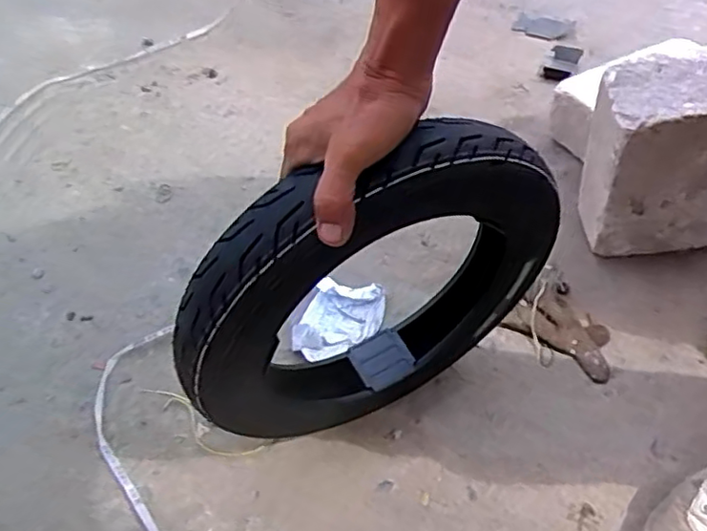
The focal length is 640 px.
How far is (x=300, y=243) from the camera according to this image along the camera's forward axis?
0.414m

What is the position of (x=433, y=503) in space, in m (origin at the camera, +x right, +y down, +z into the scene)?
(0.078, 0.232, 0.624)

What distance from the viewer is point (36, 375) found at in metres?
0.728

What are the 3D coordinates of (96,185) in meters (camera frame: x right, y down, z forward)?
(-0.368, -0.114, 0.916)

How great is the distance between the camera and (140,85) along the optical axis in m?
1.082

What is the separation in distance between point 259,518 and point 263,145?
0.572 metres

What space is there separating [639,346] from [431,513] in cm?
30.7

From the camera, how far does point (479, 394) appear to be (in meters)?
0.697

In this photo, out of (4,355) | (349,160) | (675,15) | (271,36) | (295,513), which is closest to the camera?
(349,160)

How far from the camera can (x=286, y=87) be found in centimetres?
114.6

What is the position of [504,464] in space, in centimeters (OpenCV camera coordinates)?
(15.2, 20.1, 64.4)

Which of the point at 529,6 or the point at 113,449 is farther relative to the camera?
the point at 529,6

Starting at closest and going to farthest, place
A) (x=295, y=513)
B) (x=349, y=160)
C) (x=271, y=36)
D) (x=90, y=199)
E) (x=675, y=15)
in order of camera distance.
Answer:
(x=349, y=160), (x=295, y=513), (x=90, y=199), (x=675, y=15), (x=271, y=36)

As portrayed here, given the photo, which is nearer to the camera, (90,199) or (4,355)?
(4,355)

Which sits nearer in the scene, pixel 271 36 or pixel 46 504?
pixel 46 504

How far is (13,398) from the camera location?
0.716m

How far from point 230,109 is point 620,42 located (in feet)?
2.153

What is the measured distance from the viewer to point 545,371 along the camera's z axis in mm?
710

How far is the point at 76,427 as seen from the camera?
68.1 cm

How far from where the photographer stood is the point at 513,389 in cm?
69.7

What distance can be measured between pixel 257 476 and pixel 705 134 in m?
0.566

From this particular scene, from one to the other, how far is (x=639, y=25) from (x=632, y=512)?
0.841 meters

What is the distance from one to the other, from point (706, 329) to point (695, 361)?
46 millimetres
